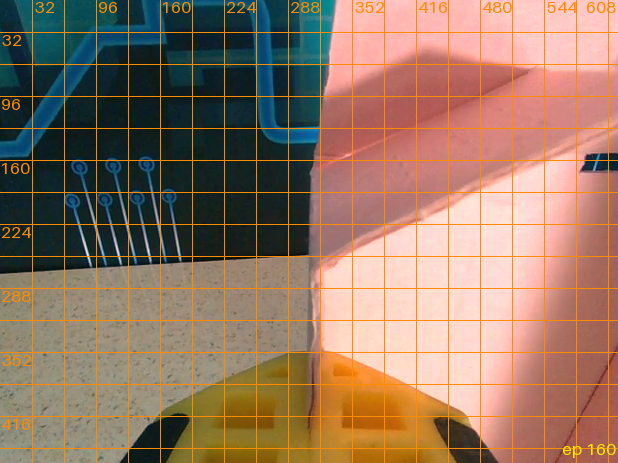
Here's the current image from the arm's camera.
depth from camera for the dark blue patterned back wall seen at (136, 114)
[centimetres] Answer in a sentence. It's roughly 40.6 cm from the lens.
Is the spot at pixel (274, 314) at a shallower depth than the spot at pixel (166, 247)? yep
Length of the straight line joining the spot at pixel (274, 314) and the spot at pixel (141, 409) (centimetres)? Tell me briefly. 14.6 cm
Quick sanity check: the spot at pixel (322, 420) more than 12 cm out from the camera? nope
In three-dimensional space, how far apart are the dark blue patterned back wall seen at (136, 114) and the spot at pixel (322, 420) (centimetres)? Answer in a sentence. That's roughly 42.0 cm.
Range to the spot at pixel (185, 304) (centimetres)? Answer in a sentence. I'd estimate 40.5 cm.
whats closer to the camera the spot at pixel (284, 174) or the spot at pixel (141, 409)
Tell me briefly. The spot at pixel (141, 409), I think.
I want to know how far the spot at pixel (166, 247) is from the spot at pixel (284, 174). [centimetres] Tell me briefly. ~17.2 cm
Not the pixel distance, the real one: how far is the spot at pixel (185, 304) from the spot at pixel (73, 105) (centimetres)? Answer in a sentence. They're about 23.8 cm apart.
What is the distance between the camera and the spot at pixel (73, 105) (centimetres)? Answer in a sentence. I'd say 39.6 cm.
